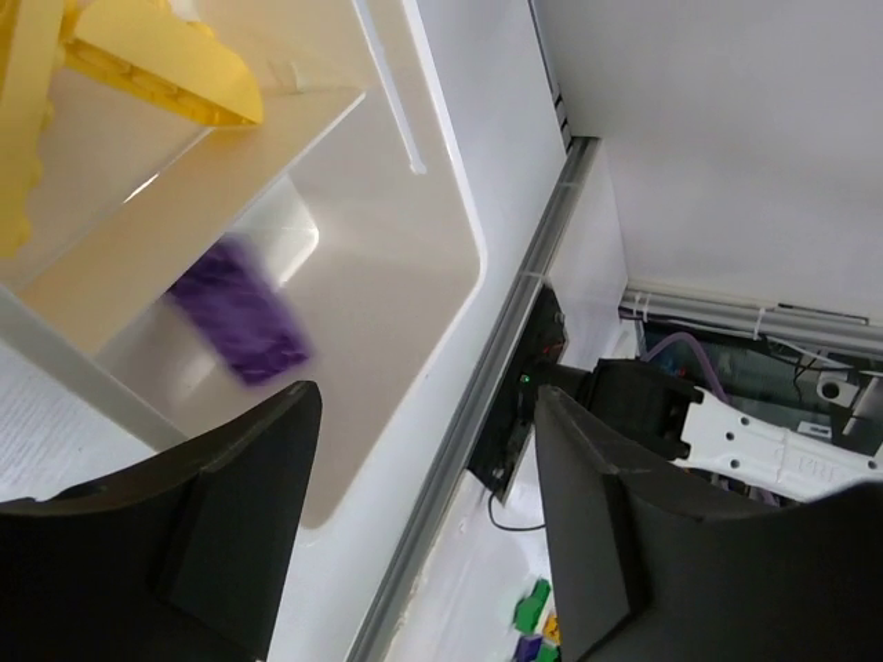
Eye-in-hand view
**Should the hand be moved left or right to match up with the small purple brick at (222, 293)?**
Left

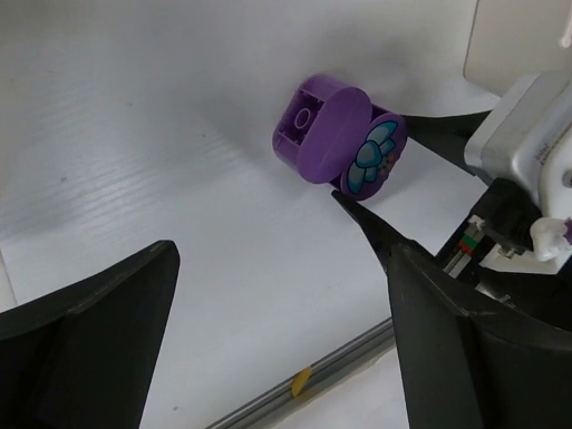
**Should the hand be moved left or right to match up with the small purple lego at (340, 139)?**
Right

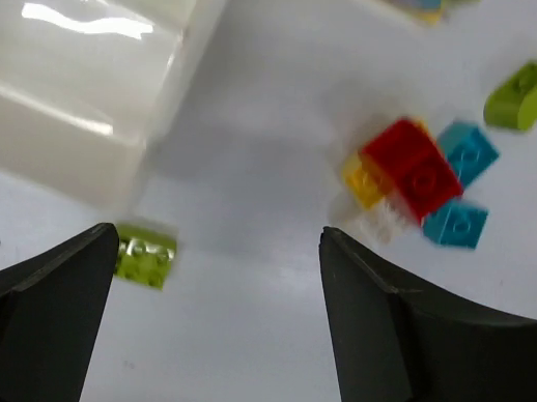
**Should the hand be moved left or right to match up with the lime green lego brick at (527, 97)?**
Right

